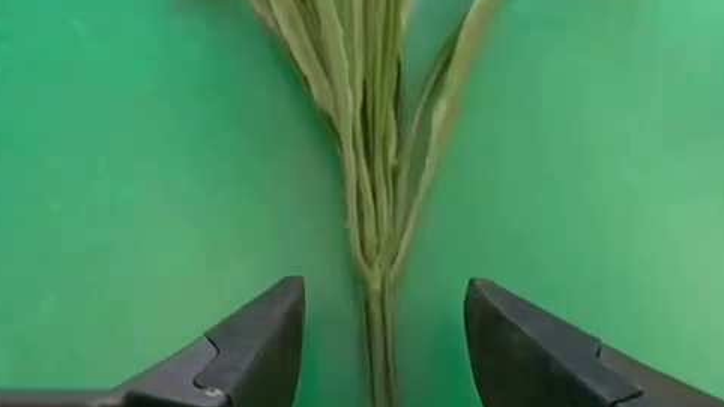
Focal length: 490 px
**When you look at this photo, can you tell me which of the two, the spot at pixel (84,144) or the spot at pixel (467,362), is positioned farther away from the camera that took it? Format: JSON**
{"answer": "spot at pixel (84,144)"}

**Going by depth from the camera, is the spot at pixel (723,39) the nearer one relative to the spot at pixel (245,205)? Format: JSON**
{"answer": false}

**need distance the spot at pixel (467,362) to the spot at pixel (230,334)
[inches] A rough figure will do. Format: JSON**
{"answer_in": 2}

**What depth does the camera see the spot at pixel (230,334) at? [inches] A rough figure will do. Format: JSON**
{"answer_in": 3}

